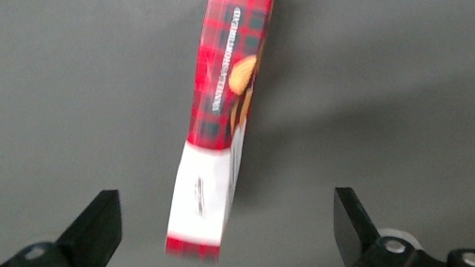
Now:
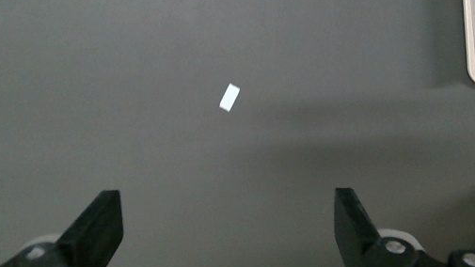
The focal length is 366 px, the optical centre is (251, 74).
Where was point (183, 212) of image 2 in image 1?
out of view
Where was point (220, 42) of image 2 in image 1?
[191, 26]
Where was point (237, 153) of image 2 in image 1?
[265, 183]
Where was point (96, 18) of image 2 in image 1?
[1, 43]
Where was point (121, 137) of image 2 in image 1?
hidden
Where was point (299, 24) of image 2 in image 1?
out of view
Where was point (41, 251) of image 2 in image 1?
on the gripper
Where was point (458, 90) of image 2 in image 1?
out of view
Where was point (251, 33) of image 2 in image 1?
out of view
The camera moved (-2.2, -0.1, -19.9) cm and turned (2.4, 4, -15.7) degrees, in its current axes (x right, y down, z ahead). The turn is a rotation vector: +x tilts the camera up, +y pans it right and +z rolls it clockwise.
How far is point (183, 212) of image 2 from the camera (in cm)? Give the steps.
Same point in image 1: out of view, so can't triangulate
Estimated depth ≈ 56.8 cm
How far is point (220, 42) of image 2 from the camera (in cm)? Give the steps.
Same point in image 1: (191, 26)
Lens distortion: small
Without the rotation = (191, 26) rotated by (-2.4, -4, 15.7) degrees = (178, 23)
Parallax in x = 178 - 220 = -42 px
Pixels from centre = 178 - 251 = -73 px
Depth = (focal length × move right - pixels from centre × move ahead) / parallax = (366 × (-2.2) - (-73) × (-19.9)) / (-42) = (-805.2 - 1452.7) / (-42) = -2257.9 / (-42) = 53.8 cm
